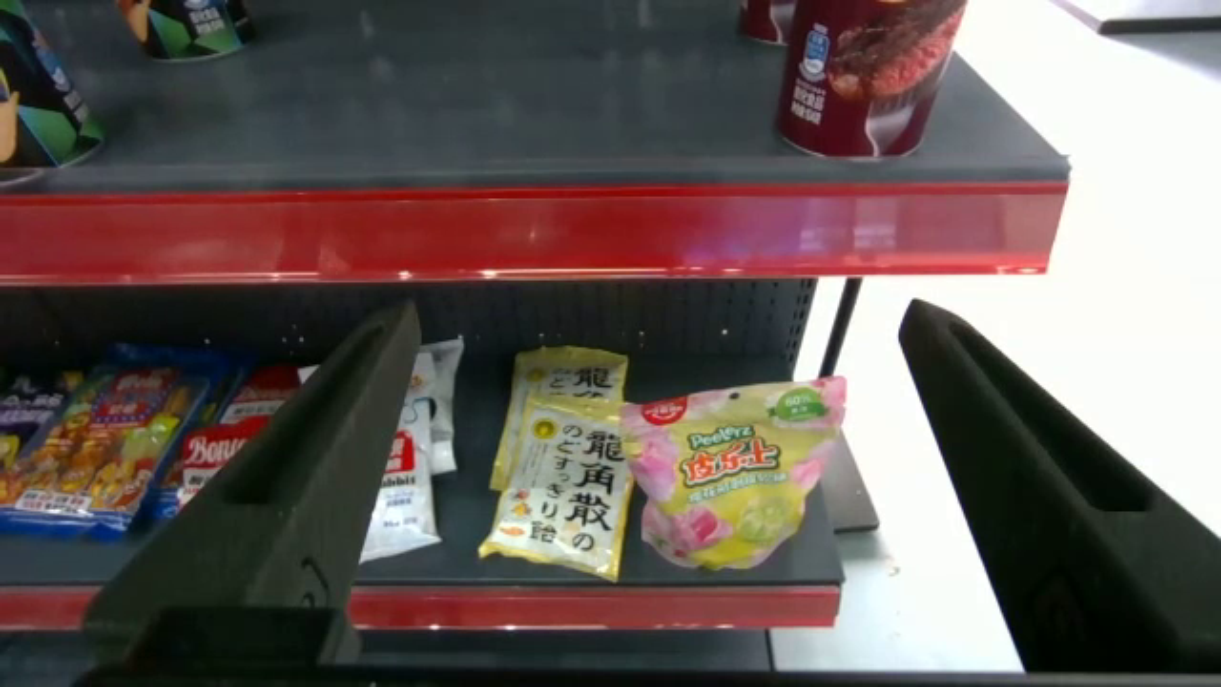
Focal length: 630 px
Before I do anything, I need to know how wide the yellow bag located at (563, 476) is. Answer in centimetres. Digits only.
11.6
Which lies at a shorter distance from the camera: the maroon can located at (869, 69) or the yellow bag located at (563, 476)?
maroon can
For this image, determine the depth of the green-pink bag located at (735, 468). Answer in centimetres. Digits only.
52.2
